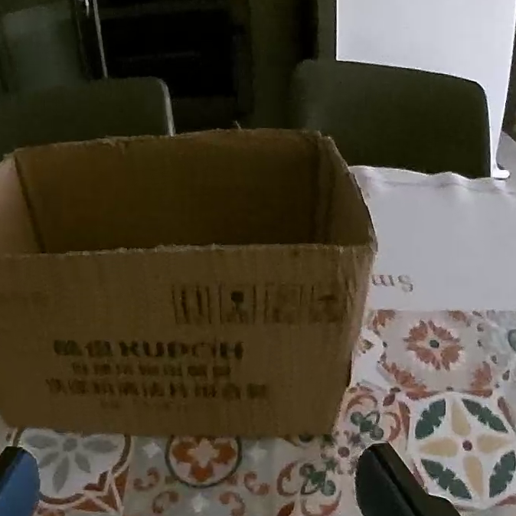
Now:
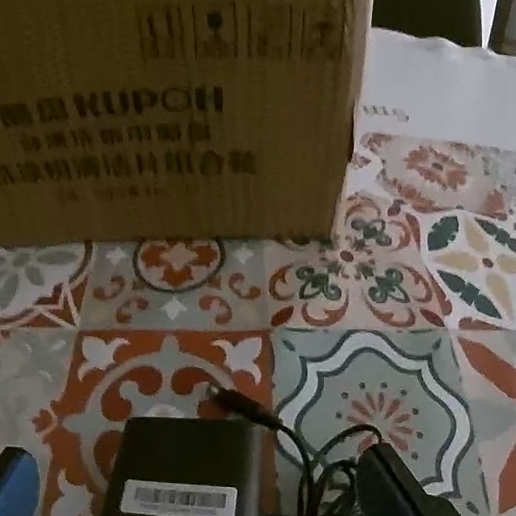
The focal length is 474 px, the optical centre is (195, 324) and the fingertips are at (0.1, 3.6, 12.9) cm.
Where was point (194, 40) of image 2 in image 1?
[220, 311]
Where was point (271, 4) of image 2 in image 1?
[285, 284]
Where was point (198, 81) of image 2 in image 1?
[222, 338]
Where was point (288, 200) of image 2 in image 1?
[295, 413]
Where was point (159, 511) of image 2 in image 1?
out of view
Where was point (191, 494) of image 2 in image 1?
out of view
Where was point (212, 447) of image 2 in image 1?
out of view
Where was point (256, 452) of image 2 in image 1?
out of view
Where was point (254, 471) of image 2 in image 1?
out of view
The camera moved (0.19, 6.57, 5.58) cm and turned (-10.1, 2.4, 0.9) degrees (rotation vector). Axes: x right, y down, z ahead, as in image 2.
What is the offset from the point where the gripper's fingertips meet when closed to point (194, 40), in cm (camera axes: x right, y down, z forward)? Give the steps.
Match in image 1: (220, 311)
Lens distortion: too large to triangulate
Depth ≈ 16.1 cm
Right of the camera ≈ 0.0 cm
Down from the camera ≈ -11.1 cm
Offset = (right, down, depth) - fingertips = (0.0, -11.1, 16.1) - (0.1, 3.6, 12.9) = (-0.1, -14.7, 3.2) cm
Would closing now pinch that exact spot? no
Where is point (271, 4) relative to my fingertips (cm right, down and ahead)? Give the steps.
Match in image 1: (285, 284)
Lens distortion: too large to triangulate
Depth ≈ 14.6 cm
Right of the camera ≈ 2.8 cm
Down from the camera ≈ -12.0 cm
Offset = (right, down, depth) - fingertips = (2.8, -12.0, 14.6) - (0.1, 3.6, 12.9) = (2.7, -15.6, 1.7) cm
Would closing now pinch that exact spot? no
